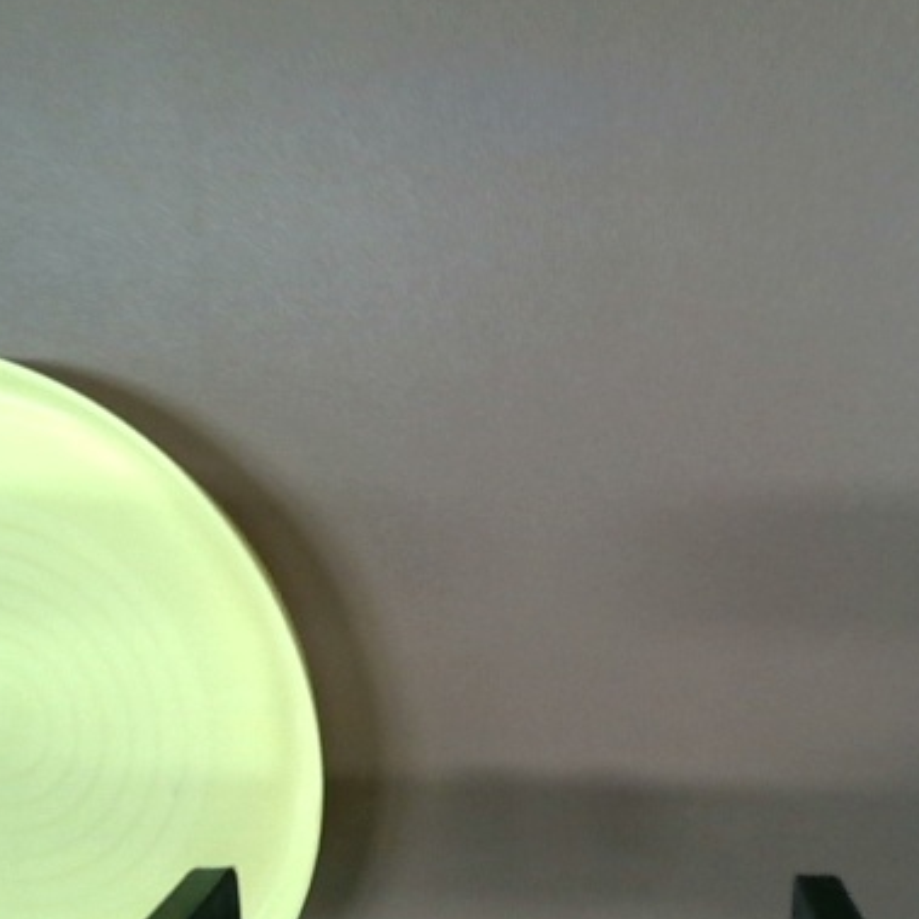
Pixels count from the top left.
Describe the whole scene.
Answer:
A pale yellow-green plate with faint rings sits on a plain grey surface, partly cut off at the left edge. Shadows fall beside the plate and across the lower part of the surface. Two dark gripper tips poke in at the bottom.
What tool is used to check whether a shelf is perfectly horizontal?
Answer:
A spirit level
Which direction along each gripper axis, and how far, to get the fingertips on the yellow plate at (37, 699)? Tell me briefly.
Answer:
The move is 4.8 inches to the left, 0.7 inches up and 2.6 inches forward.
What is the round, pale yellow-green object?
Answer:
It looks like a plate.
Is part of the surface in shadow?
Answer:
Yes, parts of the surface are in shadow.
